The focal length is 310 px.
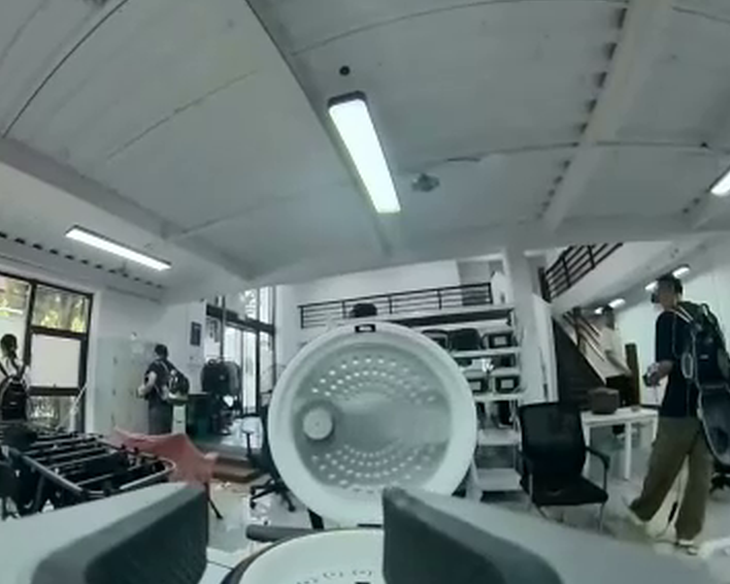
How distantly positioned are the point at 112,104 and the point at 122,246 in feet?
4.950

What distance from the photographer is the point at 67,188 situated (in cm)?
174.2

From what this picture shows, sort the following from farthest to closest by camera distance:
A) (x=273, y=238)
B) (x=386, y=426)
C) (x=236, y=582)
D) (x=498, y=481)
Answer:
(x=273, y=238) > (x=498, y=481) > (x=386, y=426) > (x=236, y=582)

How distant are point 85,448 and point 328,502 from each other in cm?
139.6

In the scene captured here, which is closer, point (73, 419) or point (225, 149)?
point (225, 149)

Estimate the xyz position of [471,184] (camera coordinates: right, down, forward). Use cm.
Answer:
(99.0, -98.8, 289.5)

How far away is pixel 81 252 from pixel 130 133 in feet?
8.047

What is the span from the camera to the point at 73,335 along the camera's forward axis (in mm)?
3046

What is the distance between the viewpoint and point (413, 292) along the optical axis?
179.77 inches

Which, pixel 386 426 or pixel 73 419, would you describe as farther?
pixel 73 419

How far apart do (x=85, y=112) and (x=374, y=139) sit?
1829mm

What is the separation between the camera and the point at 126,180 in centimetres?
209.8

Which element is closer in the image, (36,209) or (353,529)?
(353,529)

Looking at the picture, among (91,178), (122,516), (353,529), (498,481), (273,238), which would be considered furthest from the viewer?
(273,238)

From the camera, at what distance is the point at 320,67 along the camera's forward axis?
1.624 m

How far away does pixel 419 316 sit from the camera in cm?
327.0

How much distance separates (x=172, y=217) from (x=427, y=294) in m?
3.438

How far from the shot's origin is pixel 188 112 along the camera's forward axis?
5.533 ft

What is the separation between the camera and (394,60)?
166.0 centimetres

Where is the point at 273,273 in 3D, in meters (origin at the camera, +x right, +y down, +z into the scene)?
(-1.240, -0.274, 4.153)

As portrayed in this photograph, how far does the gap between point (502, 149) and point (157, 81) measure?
8.067 feet

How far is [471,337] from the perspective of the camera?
3.167m

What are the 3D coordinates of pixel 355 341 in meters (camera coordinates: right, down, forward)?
(-0.012, 0.066, 0.420)
